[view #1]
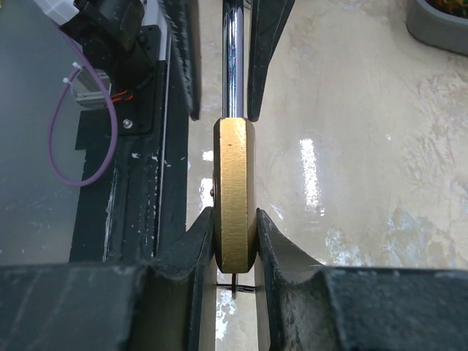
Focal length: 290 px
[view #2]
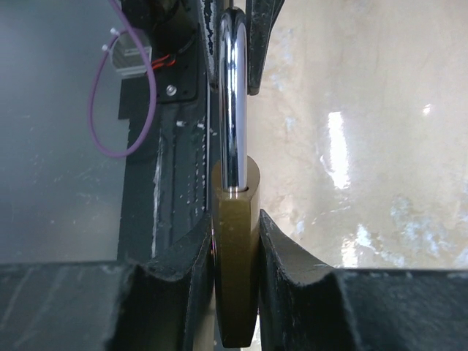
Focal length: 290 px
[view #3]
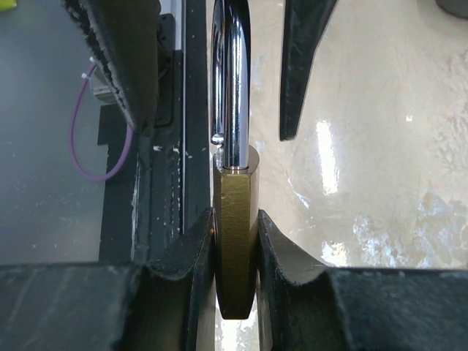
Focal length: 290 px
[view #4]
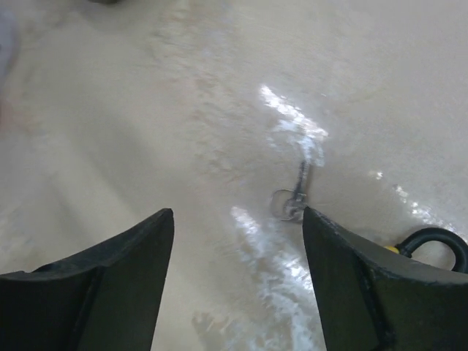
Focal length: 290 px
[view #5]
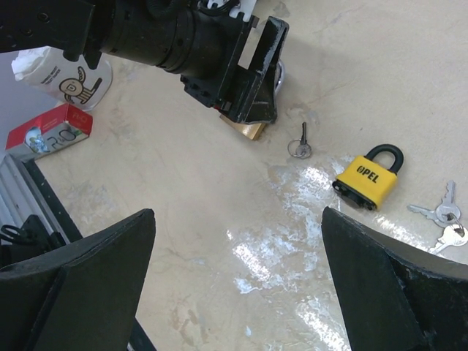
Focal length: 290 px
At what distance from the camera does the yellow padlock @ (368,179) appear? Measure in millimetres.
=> It's roughly 271 mm from the lens.
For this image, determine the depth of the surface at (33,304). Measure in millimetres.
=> Roughly 62 mm from the viewpoint.
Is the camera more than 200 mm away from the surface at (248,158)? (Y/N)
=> Y
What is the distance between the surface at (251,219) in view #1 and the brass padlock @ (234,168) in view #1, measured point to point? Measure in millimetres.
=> Straight line: 21 mm.
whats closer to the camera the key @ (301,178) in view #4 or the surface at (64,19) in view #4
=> I'd say the key @ (301,178) in view #4.
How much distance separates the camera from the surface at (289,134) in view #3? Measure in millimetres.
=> Somewhere near 103 mm.
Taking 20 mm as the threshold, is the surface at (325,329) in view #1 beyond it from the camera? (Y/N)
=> Y
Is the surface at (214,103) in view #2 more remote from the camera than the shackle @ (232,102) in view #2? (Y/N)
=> Y
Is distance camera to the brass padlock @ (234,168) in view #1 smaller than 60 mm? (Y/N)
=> N
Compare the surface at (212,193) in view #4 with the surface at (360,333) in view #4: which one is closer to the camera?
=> The surface at (360,333) in view #4 is nearer the lens.
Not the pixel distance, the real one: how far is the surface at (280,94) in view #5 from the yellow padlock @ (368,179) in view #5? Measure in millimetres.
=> Estimated: 160 mm.
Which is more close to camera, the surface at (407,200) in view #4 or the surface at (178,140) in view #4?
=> The surface at (407,200) in view #4, it seems.
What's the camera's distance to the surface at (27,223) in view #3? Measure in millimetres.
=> Around 405 mm.
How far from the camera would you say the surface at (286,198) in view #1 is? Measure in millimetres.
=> Its depth is about 365 mm.
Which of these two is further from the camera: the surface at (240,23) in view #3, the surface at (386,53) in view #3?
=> The surface at (386,53) in view #3.
